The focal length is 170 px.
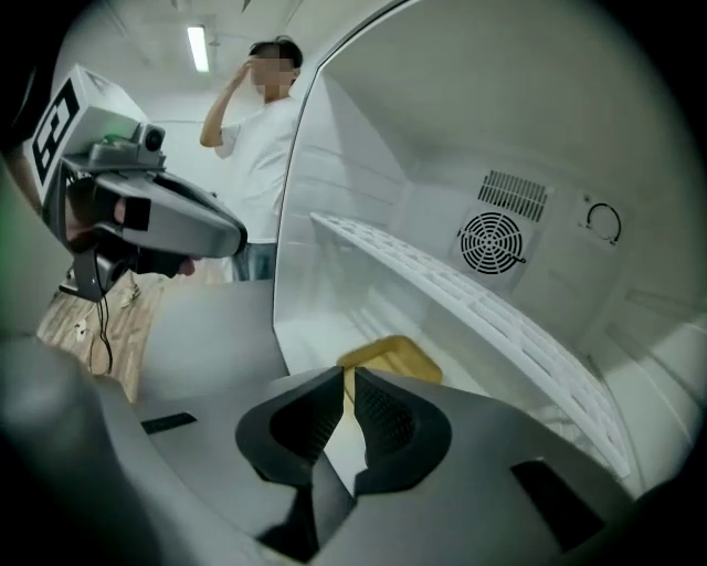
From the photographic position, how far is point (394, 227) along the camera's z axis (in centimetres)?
30.7

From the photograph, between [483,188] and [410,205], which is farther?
[410,205]

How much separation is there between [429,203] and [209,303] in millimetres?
529

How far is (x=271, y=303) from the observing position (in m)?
0.420

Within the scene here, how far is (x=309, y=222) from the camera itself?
0.231 m

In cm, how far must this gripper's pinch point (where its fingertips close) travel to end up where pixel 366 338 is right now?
24.1

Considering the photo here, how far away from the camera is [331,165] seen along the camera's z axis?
0.656ft

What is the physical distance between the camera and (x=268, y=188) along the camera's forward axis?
0.427m

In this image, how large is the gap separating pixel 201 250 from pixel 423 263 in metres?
0.170

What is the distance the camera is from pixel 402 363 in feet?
0.936

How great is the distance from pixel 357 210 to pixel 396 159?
0.112 meters

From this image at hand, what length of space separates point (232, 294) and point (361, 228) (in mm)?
398

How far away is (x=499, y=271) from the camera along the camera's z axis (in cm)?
17.2

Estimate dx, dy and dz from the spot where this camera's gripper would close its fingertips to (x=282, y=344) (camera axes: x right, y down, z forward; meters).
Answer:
(-0.115, 0.054, 0.163)

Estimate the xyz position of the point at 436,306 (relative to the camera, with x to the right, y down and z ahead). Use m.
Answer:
(0.139, 0.039, 0.256)

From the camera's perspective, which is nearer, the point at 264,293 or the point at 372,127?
the point at 372,127

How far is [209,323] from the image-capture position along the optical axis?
11.71 inches

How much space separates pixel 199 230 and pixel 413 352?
0.325m

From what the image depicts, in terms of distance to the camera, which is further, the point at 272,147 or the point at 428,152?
the point at 272,147

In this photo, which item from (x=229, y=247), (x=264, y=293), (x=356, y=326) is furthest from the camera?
(x=264, y=293)

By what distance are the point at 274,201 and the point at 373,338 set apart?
0.457m

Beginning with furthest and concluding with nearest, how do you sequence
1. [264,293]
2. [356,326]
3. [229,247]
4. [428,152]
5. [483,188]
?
[264,293]
[356,326]
[428,152]
[483,188]
[229,247]

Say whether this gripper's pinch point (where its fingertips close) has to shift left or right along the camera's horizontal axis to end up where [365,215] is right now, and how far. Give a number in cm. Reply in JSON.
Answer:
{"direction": "right", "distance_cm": 2.9}

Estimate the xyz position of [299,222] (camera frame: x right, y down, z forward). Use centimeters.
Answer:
(-7.5, -8.6, 22.5)

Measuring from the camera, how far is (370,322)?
37.7 cm

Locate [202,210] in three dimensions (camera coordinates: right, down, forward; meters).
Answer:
(-0.094, -0.045, 0.079)

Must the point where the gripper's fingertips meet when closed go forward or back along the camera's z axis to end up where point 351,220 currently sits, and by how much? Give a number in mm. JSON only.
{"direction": "forward", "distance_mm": 149}
